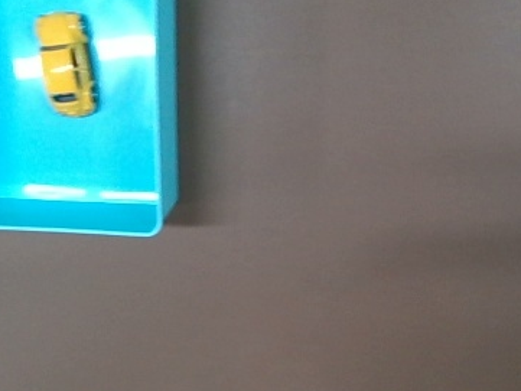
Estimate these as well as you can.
What's the depth of the yellow beetle car in this frame, in inches? Leave out the unit. Answer: 22.3
What's the depth of the turquoise bin in this frame, in inches? Leave out the unit. Answer: 21.5
How far should the jaws open to grab the yellow beetle car, in inches? Leave out the unit. Answer: 1.8
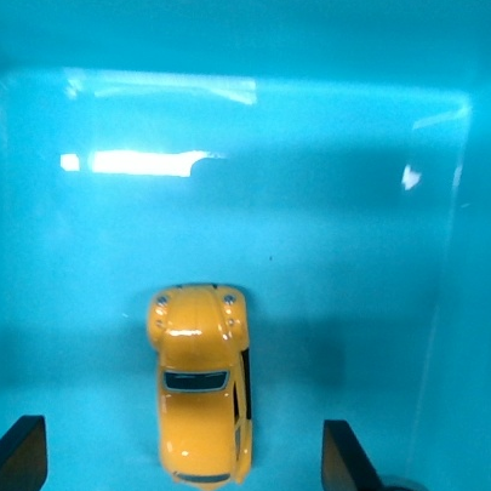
What's the depth of the yellow beetle car in this frame, in inches? Leave out the unit. Answer: 8.1
